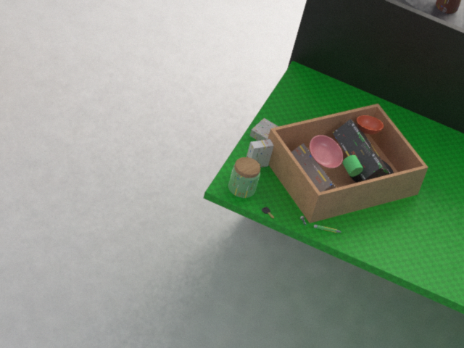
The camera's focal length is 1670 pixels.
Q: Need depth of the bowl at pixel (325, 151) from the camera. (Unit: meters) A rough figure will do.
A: Looks like 5.1 meters.
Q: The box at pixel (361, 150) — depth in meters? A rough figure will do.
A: The depth is 5.2 meters.
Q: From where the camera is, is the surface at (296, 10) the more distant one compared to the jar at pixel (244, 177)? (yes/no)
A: yes
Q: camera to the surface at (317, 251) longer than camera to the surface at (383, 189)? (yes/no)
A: yes
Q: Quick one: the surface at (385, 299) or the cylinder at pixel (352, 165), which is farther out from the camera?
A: The surface at (385, 299).
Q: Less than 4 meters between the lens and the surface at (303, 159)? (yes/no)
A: no
